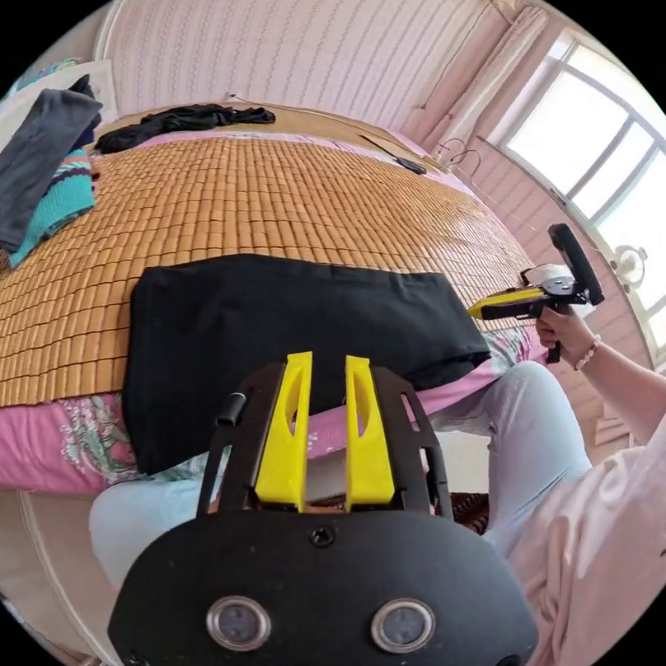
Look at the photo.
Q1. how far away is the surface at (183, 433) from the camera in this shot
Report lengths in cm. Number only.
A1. 20.3

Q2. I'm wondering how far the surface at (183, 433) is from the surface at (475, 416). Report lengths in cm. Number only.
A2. 63.9

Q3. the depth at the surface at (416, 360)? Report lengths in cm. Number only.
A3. 33.9

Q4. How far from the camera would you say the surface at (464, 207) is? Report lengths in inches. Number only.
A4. 37.0

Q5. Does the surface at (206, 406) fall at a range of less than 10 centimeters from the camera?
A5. no

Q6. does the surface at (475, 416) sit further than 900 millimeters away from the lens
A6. no

